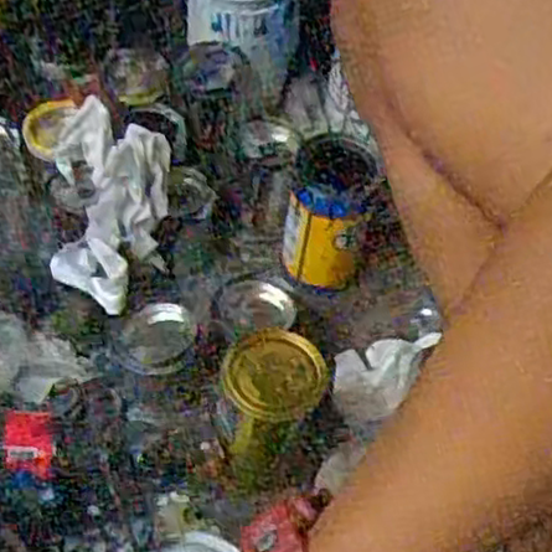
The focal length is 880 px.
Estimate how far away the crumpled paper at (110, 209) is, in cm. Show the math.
Opposite edges: (107, 109), (96, 303)
Real size: about 16.5 cm
Size in pixels = sqrt((107 - 96)^2 + (303 - 109)^2) = 194 px
Distance = focal length * real size / size in pixels = 880 * 16.5 / 194 = 74.8 cm
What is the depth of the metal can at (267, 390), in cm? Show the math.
Opposite edges: (259, 331), (259, 469)
Real size: about 10.6 cm
Size in pixels = 469 - 331 = 138 px
Distance = focal length * real size / size in pixels = 880 * 10.6 / 138 = 67.6 cm
